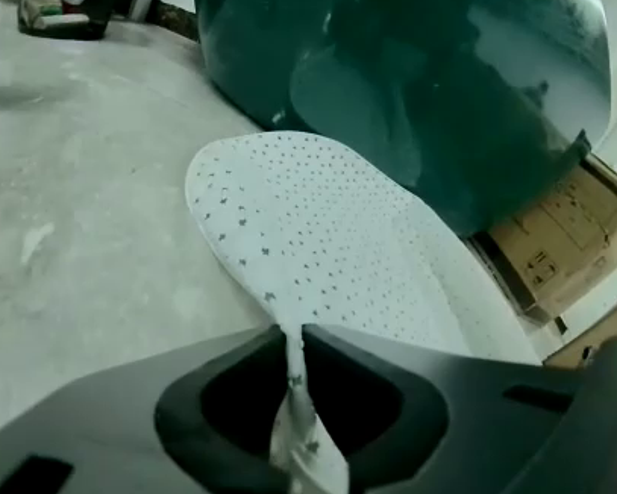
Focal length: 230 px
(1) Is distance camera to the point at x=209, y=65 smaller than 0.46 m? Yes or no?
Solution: Yes.
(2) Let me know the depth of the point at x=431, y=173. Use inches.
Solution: 14.7 in.
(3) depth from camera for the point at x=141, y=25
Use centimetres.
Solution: 40.6 cm.
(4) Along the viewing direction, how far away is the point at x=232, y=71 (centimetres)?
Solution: 27.1 cm.
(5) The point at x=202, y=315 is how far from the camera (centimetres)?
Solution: 11.9 cm.
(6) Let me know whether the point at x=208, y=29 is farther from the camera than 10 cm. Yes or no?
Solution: Yes.
